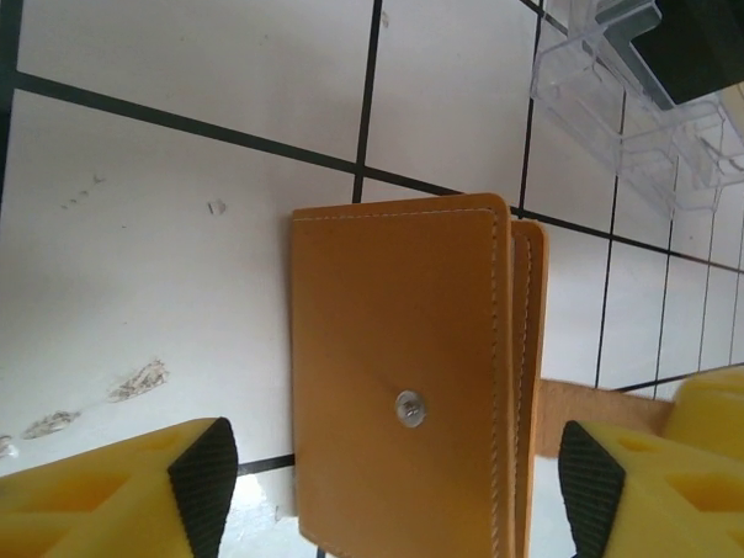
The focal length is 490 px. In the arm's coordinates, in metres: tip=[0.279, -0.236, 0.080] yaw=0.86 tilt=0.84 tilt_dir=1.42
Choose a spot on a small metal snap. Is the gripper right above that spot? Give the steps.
Small metal snap: at (410, 407)
Spot straight below the gripper: (234, 369)
Error right in the picture ≈ 0.024 m
Error up in the picture ≈ -0.005 m
Picture right, in the arm's axes = (cos(yaw), sin(yaw)) = (cos(0.86), sin(0.86)) = (0.652, 0.758)
Picture up, in the arm's axes = (-sin(yaw), cos(yaw)) = (-0.758, 0.652)
Move = error right × picture right + error up × picture up = 0.024 × (0.652, 0.758) + (-0.005) × (-0.758, 0.652) = (0.019, 0.015) m
New position = tip + move = (0.279, -0.236) + (0.019, 0.015) = (0.298, -0.221) m
Distance to move = √(0.019² + 0.015²) = 0.024 m
Lined up (within 0.02 m)? 0.024 ≥ 0.02, so no
